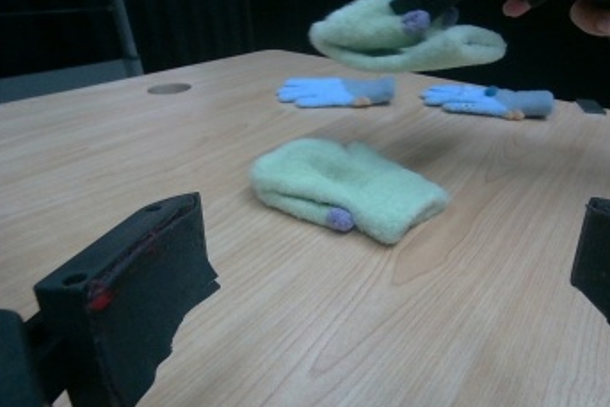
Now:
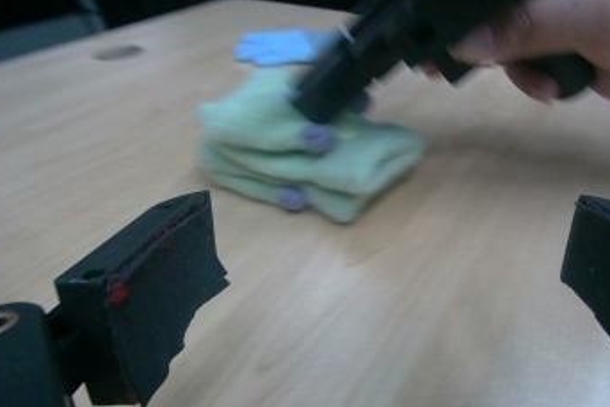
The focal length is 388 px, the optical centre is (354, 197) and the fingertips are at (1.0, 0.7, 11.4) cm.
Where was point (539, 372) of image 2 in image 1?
[595, 395]
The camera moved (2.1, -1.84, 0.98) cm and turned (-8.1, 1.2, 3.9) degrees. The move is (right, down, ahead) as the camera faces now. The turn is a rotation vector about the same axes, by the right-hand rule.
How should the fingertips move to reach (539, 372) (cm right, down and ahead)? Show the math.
Match in image 1: (595, 395)
Lens distortion: small
With the camera's turn undone = (595, 395) rotated by (8.1, -1.2, -3.9) degrees = (581, 313)
Shift in y = 313 − 372 = -59 px
Pixels from centre = 313 − 197 = 116 px
Depth = (focal length × move down − pixels from centre × move ahead) / shift = (388 × (-1.84) − 116 × 0.98) / (-59) = (-713.92 − 113.68) / (-59) = -827.6 / (-59) = 14.0 cm
Right of the camera ≈ 6.8 cm
Down from the camera ≈ 6.4 cm
From the fingertips = (right, down, depth) − fingertips = (6.8, 6.4, 14.0) − (1.0, 0.7, 11.4) = (5.8, 5.7, 2.6) cm
Is that point where the fingertips would close? no
